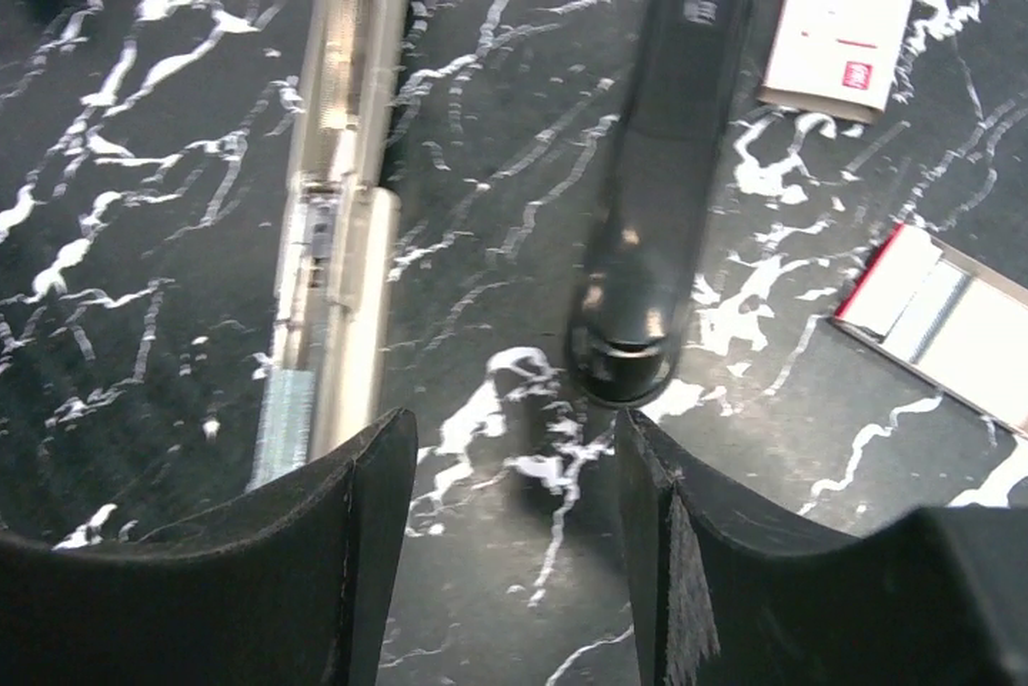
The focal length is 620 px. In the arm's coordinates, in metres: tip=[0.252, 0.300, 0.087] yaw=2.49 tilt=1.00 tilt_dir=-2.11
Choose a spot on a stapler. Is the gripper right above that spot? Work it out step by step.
Stapler: at (630, 307)
Where the gripper would land: (554, 422)
Offset right in the picture ≈ 0.028 m
Offset up in the picture ≈ 0.028 m
Picture right, in the arm's axes = (cos(yaw), sin(yaw)) = (cos(2.49), sin(2.49)) = (-0.795, 0.606)
Picture up, in the arm's axes = (-sin(yaw), cos(yaw)) = (-0.606, -0.795)
Move = offset right · picture right + offset up · picture up = 0.028 · (-0.795, 0.606) + 0.028 · (-0.606, -0.795) = (-0.039, -0.005) m
Goal = tip + move = (0.252, 0.300) + (-0.039, -0.005) = (0.213, 0.295) m
Distance to move = √((-0.039)² + (-0.005)²) = 0.039 m
Lined up (within 0.02 m)? 0.039 ≥ 0.02, so no
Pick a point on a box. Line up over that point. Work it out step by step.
Box: at (835, 49)
Where the gripper would land: (554, 422)
Offset right in the picture ≈ 0.098 m
Offset up in the picture ≈ 0.125 m
Picture right, in the arm's axes = (cos(yaw), sin(yaw)) = (cos(2.49), sin(2.49)) = (-0.795, 0.606)
Picture up, in the arm's axes = (-sin(yaw), cos(yaw)) = (-0.606, -0.795)
Move = offset right · picture right + offset up · picture up = 0.098 · (-0.795, 0.606) + 0.125 · (-0.606, -0.795) = (-0.154, -0.040) m
Goal = tip + move = (0.252, 0.300) + (-0.154, -0.040) = (0.098, 0.260) m
Distance to move = √((-0.154)² + (-0.040)²) = 0.159 m
Lined up before the move (within 0.02 m)? 0.159 ≥ 0.02, so no
